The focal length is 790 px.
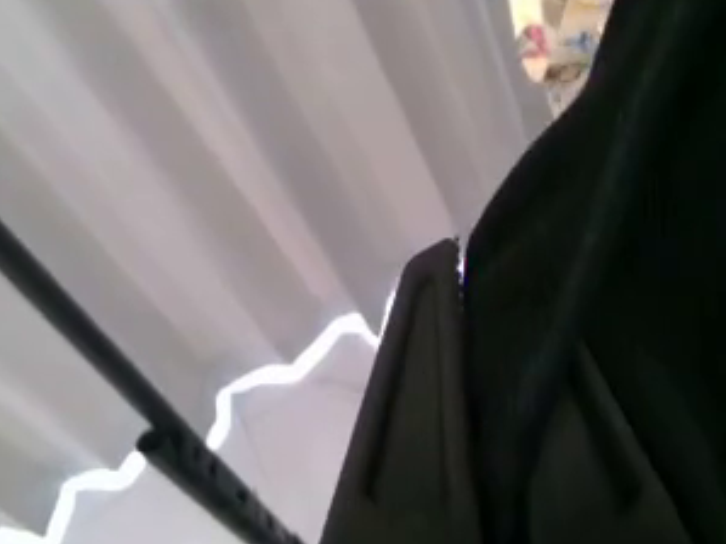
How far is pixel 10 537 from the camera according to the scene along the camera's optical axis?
1469 mm

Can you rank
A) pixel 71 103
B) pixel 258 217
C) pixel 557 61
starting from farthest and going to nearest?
pixel 258 217, pixel 71 103, pixel 557 61

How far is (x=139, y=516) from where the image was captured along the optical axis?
1.472 metres

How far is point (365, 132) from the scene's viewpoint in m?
1.273

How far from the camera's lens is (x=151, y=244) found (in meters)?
1.250

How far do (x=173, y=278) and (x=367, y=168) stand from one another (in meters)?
0.365

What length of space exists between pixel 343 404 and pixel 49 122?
718 millimetres

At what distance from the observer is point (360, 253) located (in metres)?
1.403

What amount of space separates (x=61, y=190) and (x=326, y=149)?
0.398 m

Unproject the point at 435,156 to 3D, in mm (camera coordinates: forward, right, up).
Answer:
(1353, 125, 197)

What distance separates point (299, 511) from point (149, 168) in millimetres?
638

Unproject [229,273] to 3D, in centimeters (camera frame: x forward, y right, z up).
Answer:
(133.4, -22.2, -0.3)

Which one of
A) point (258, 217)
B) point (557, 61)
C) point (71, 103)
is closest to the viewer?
point (557, 61)

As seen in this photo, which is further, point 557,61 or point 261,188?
point 261,188

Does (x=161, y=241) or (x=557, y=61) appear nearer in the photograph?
(x=557, y=61)

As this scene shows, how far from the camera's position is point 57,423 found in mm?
1374

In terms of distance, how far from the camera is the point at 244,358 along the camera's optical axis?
1452mm

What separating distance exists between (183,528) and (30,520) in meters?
0.299

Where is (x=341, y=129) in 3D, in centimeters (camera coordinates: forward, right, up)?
(125.7, -3.4, 22.4)

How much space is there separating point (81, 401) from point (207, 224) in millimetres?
396

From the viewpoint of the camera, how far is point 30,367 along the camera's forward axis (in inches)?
50.89

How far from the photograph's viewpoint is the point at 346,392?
1507mm

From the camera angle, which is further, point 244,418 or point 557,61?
point 244,418
